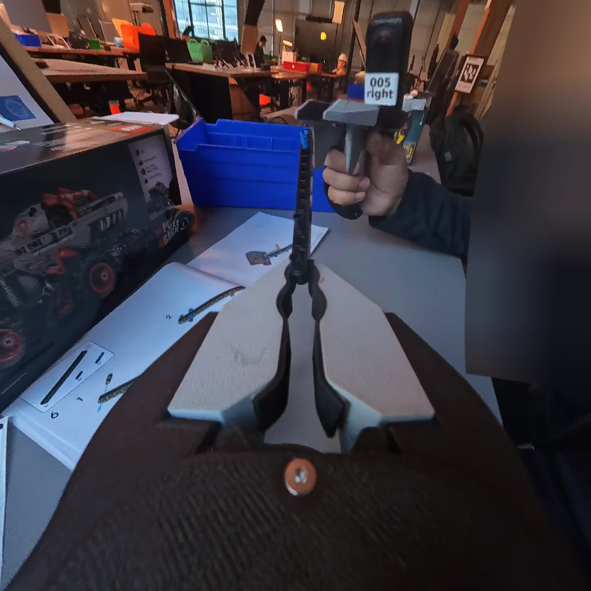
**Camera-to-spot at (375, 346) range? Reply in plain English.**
From the lens, the spot at (375, 346) is about 8.2 cm away.

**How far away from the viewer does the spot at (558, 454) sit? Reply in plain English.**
The spot at (558, 454) lies at roughly 23.2 cm from the camera.

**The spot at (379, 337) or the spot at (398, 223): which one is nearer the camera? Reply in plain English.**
Weighing the spot at (379, 337) against the spot at (398, 223) for camera distance, the nearer is the spot at (379, 337).

